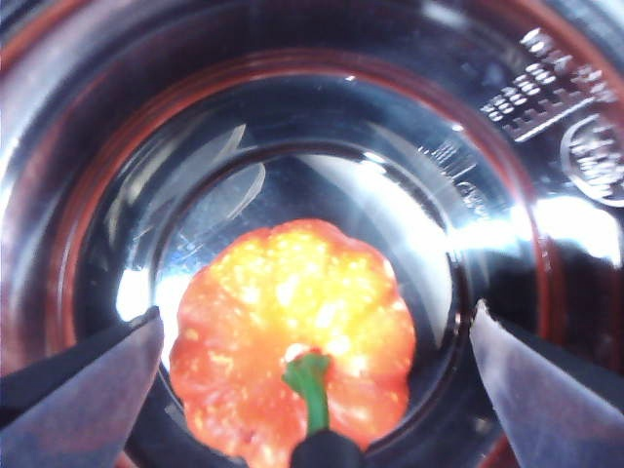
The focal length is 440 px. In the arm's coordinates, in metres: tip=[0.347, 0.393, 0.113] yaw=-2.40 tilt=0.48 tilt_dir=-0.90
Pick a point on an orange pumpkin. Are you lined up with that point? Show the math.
Orange pumpkin: at (293, 336)
Where the gripper would land: (319, 317)
Offset right in the image ≈ -0.007 m
Offset up in the image ≈ -0.003 m
Image right, in the arm's axes = (cos(yaw), sin(yaw)) = (cos(-2.40), sin(-2.40)) = (-0.737, -0.675)
Image up, in the arm's axes = (-sin(yaw), cos(yaw)) = (0.675, -0.737)
Move = offset right × image right + offset up × image up = -0.007 × (-0.737, -0.675) + (-0.003) × (0.675, -0.737) = (0.003, 0.007) m
New position = tip + move = (0.347, 0.393) + (0.003, 0.007) = (0.350, 0.400) m
Length of the move = √(0.003² + 0.007²) = 0.008 m
Lined up (within 0.02 m)? 0.008 < 0.02, so yes
